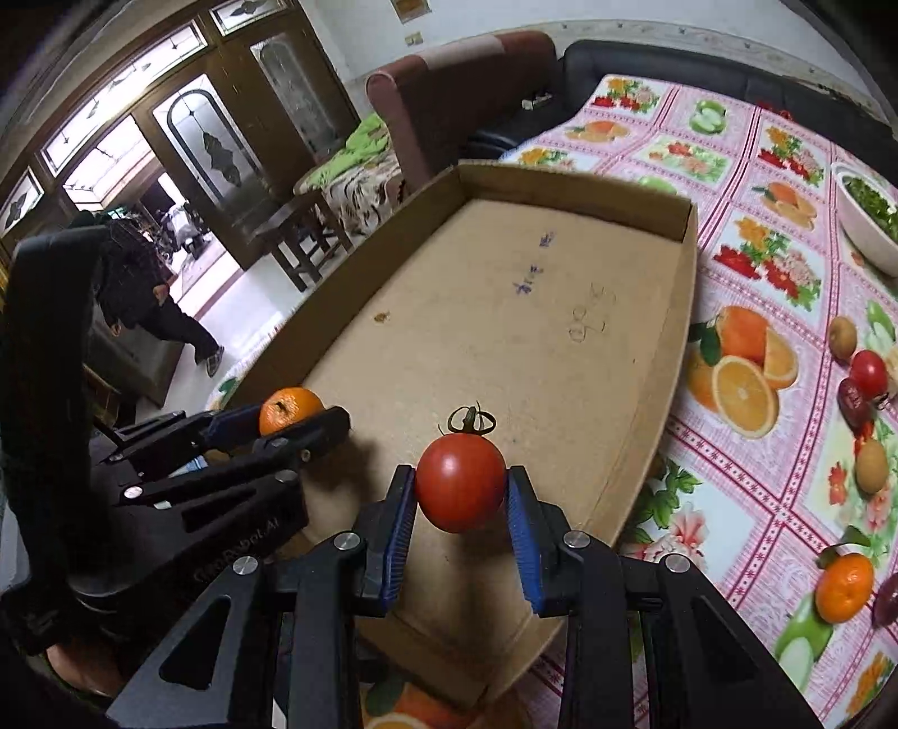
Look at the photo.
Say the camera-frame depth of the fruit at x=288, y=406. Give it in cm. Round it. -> 15 centimeters
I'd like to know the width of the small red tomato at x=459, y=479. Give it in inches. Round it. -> 1 inch
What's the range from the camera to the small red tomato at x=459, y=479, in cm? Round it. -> 10 centimeters
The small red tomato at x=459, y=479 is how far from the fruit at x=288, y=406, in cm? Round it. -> 10 centimeters
